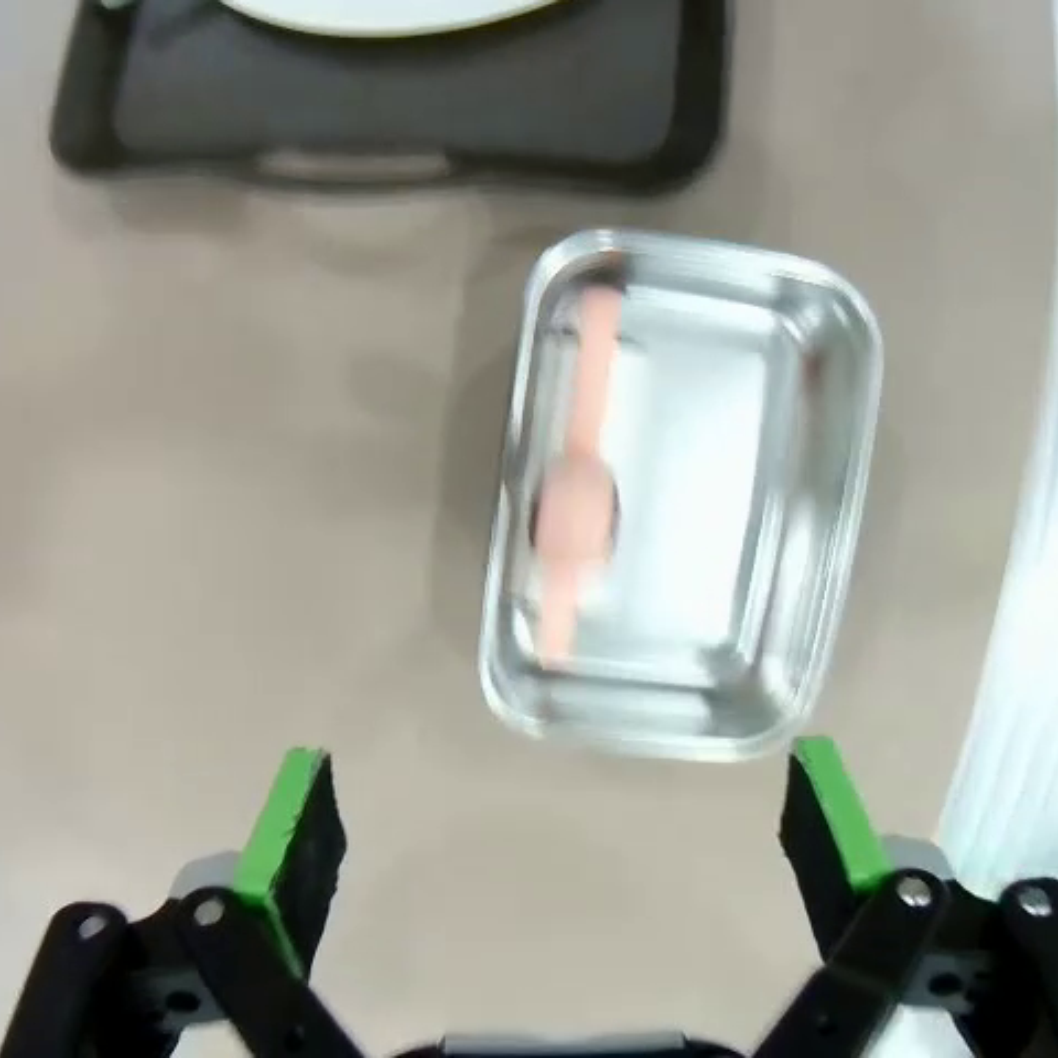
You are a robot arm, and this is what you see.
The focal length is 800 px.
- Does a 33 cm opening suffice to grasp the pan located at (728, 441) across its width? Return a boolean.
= True
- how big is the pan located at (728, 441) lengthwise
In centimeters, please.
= 18.7
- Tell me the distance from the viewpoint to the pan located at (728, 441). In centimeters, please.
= 32.8
